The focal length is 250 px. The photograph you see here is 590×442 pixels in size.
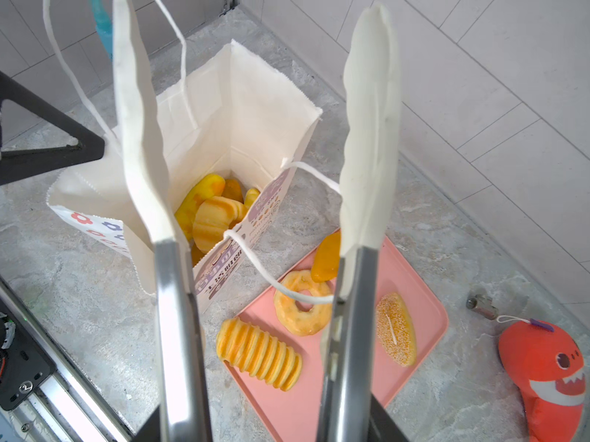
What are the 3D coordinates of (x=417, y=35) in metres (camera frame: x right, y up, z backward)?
(0.209, 0.301, -0.488)

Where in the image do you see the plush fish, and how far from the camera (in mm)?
(546,375), 436 mm

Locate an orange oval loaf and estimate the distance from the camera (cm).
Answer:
(326, 256), 43.2 cm

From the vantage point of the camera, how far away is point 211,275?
0.29 meters

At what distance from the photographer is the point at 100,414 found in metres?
0.32

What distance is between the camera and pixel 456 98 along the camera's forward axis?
20.02 inches

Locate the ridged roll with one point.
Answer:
(257, 354)

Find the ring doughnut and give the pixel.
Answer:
[290,318]

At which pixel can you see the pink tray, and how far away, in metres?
(308,402), 0.399 metres

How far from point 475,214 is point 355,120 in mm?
664

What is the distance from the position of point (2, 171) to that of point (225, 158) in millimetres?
253

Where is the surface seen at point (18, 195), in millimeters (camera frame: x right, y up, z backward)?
(-481, 43, -383)

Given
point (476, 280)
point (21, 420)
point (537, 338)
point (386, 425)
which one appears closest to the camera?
point (386, 425)

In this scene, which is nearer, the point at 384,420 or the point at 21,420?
the point at 384,420

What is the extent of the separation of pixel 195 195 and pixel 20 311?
32.4 cm

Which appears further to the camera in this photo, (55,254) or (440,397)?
(440,397)

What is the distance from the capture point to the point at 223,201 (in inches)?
13.57

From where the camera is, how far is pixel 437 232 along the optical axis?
0.58 meters

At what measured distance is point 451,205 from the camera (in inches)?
24.02

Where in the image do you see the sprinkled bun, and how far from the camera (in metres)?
[395, 329], 0.421 metres

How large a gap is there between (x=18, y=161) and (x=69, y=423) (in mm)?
374

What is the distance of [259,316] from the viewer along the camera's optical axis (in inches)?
16.57

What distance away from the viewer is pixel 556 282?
596 mm
